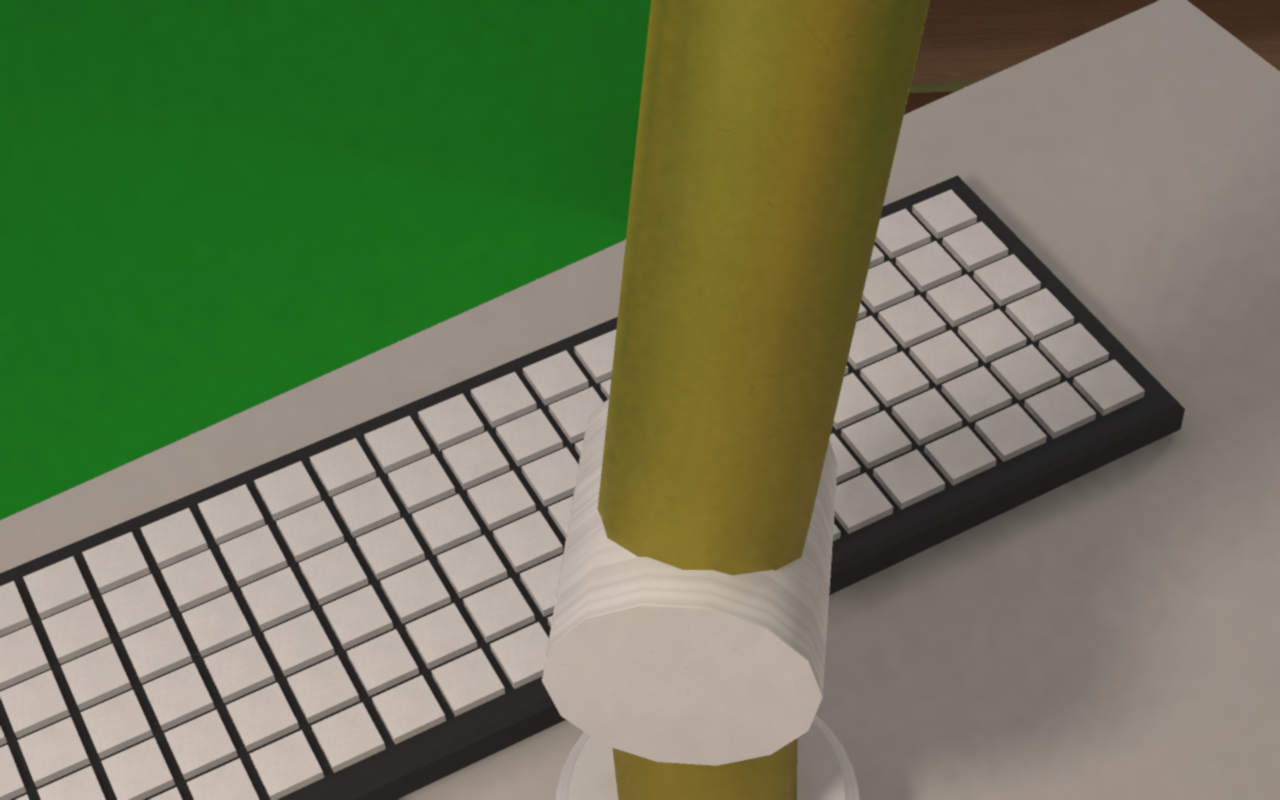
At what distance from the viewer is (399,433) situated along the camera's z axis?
68.4 centimetres

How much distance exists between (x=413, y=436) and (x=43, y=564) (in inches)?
4.77

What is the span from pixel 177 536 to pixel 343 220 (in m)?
1.27

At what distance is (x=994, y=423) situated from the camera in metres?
0.67

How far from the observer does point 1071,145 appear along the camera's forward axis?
0.79 meters

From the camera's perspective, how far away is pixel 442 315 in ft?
5.97

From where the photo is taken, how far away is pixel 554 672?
0.47 meters

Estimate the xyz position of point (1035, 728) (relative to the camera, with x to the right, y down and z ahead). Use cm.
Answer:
(11.5, 9.5, 61.8)

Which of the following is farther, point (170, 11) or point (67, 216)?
point (170, 11)

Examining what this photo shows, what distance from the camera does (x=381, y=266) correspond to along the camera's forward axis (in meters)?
1.86

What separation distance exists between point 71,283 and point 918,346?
1315 mm

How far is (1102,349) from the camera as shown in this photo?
693 mm

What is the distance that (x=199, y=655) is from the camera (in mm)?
633

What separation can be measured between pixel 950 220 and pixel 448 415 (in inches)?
7.45

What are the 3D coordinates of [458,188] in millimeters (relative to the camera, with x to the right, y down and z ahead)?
(-165, -192, 1927)

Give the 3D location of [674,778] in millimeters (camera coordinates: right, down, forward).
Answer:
(8, 93, 519)

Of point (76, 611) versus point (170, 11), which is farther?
point (170, 11)

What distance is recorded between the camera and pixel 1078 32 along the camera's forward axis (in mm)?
1774

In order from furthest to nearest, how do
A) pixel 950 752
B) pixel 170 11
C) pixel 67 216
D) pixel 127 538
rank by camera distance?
pixel 170 11, pixel 67 216, pixel 127 538, pixel 950 752

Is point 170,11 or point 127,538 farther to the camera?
point 170,11

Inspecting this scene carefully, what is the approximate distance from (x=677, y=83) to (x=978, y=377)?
34.1cm

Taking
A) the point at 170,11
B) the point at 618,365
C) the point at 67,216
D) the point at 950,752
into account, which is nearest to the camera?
the point at 618,365

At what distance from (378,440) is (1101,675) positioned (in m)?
0.24
